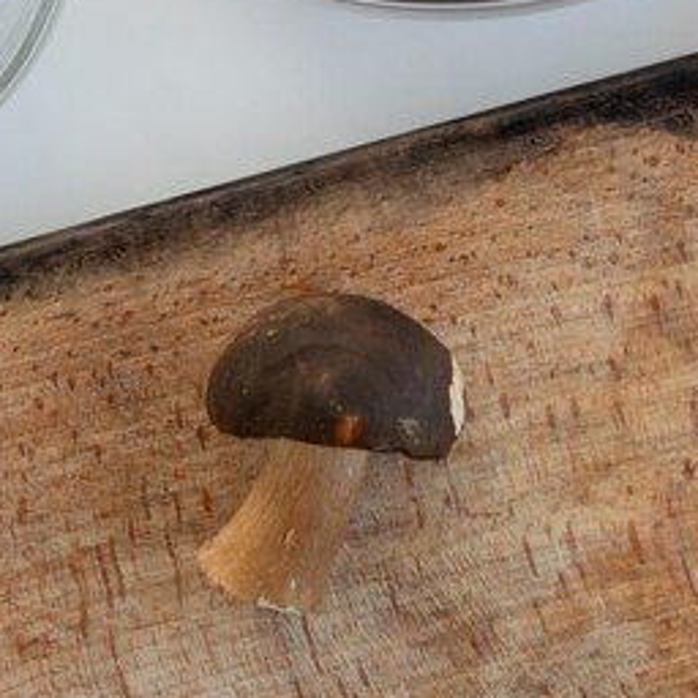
Q1. Estimate how far the mushroom stem at (x=287, y=527) lies from the brown mushroom at (x=320, y=432) in the physical scene.
(1) 0.065 m
(2) 0.032 m
(3) 0.266 m
(4) 0.131 m
A1. (2)

Q2. How long do you think the mushroom stem at (x=287, y=527) is?
(1) 0.036 m
(2) 0.020 m
(3) 0.006 m
(4) 0.011 m
A2. (1)

Q3. Would you mind estimating how wide the mushroom stem at (x=287, y=527) is?
(1) 0.012 m
(2) 0.022 m
A3. (2)

